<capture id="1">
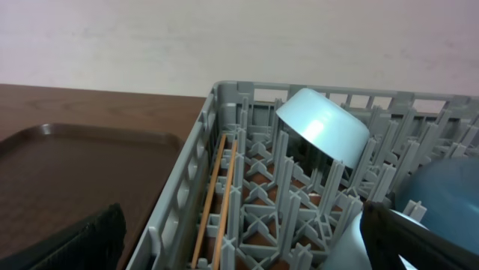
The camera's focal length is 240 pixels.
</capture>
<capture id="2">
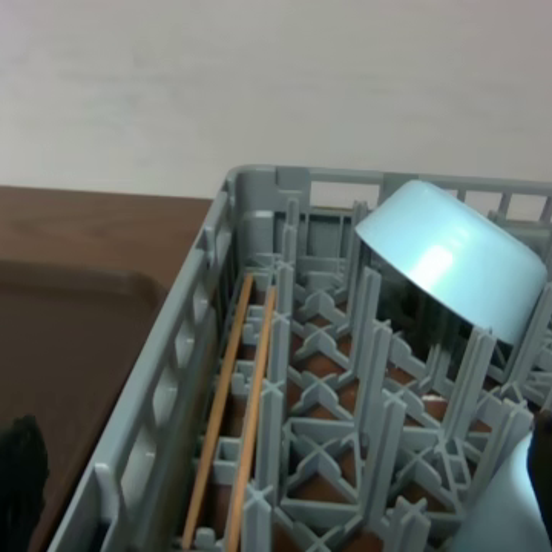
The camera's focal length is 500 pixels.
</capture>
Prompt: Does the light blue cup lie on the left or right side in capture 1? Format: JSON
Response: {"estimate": "right"}

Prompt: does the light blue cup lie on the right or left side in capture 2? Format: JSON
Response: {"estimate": "right"}

